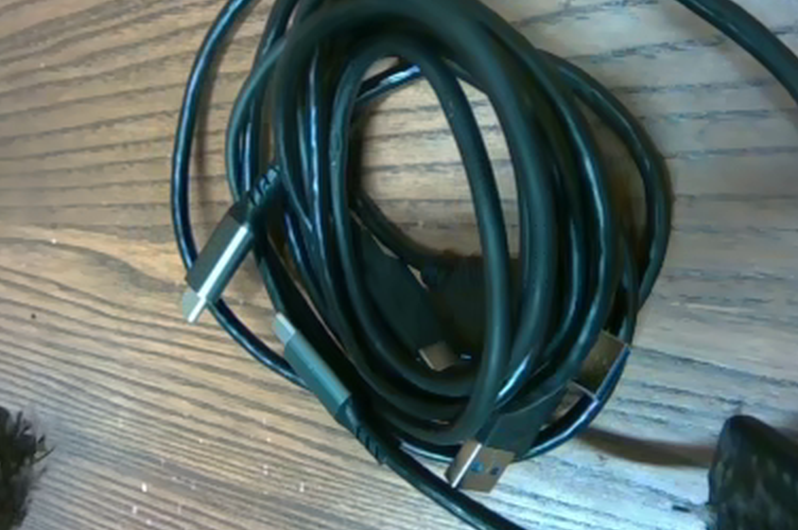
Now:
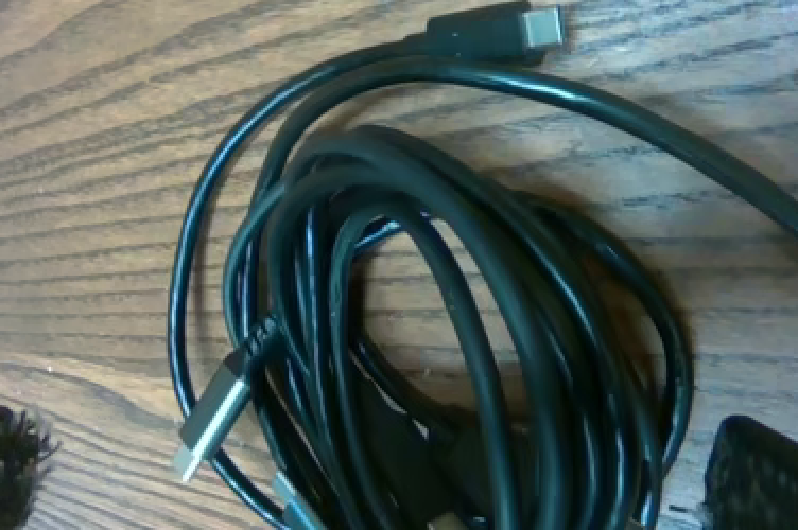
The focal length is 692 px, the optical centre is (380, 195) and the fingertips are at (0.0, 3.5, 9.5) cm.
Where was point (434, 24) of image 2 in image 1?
out of view
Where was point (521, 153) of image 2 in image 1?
[517, 9]
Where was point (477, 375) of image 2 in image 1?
[477, 191]
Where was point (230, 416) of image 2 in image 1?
[233, 261]
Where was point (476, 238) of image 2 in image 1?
[485, 58]
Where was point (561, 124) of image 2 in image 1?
out of view
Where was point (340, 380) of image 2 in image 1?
[339, 225]
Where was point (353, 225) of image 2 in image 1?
[356, 70]
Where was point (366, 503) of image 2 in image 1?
[362, 332]
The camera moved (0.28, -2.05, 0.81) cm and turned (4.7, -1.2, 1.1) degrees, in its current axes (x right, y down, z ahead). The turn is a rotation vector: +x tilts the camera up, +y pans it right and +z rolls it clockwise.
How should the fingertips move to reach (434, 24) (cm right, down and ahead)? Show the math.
Same point in image 1: out of view, so can't triangulate
Estimated depth ≈ 14.7 cm
Right of the camera = (x − centre x) × depth / focal length = (434 − 380) × 14.7 / 692 = 1.1 cm
Down from the camera = (y − centre y) × depth / focal length = (24 − 195) × 14.7 / 692 = -3.6 cm
Offset = (right, down, depth) − fingertips = (1.1, -3.6, 14.7) − (0.0, 3.5, 9.5) = (1.1, -7.1, 5.2) cm
Between the fingers? no
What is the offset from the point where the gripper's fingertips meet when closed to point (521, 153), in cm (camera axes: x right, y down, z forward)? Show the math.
Same point in image 1: (517, 9)
Lens distortion: small
Without the rotation = (517, 9) rotated by (-4.7, 1.2, -1.1) degrees = (526, 65)
Shift in y = 65 − 153 = -88 px
Pixels from centre = 65 − 195 = -130 px
Depth = (focal length × move down − pixels from centre × move ahead) / shift = (692 × (-2.05) − (-130) × 0.81) / (-88) = (-1418.6 − (-105.3)) / (-88) = -1313.3 / (-88) = 14.9 cm
Right of the camera = (x − centre x) × depth / focal length = (521 − 380) × 14.9 / 692 = 3.0 cm
Down from the camera = (y − centre y) × depth / focal length = (153 − 195) × 14.9 / 692 = -0.9 cm
Offset = (right, down, depth) − fingertips = (3.0, -0.9, 14.9) − (0.0, 3.5, 9.5) = (3.0, -4.4, 5.4) cm
Between the fingers? no
